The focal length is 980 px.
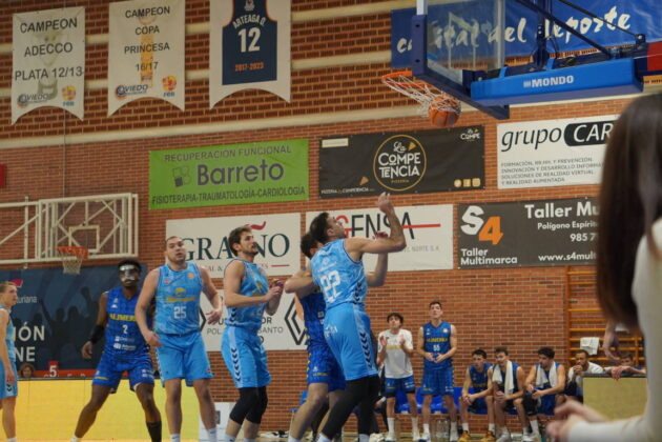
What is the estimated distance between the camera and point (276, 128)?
1844 cm

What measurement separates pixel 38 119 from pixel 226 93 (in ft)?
14.0

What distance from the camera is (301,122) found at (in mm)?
18219

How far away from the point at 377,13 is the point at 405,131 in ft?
7.35

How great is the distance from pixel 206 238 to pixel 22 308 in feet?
13.6

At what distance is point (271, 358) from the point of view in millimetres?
17844

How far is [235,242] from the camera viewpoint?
9766 millimetres

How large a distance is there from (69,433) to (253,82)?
7.29 meters

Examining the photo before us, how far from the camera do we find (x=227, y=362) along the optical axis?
954cm

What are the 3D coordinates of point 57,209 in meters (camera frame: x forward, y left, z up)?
(19.53, 5.47, 0.22)

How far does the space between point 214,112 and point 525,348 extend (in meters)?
7.45

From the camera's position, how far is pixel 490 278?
649 inches

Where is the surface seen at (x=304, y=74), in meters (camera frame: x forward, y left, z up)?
(18.27, 0.50, 2.74)

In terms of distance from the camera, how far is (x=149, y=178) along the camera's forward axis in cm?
1923

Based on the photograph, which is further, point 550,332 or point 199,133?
point 199,133

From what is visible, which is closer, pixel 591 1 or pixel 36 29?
pixel 591 1

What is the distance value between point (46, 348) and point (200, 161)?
4.76m

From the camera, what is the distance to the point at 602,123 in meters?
16.0

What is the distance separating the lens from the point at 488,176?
1666cm

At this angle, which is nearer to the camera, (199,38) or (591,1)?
(591,1)

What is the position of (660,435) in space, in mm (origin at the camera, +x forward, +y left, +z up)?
(1775, -598, -388)
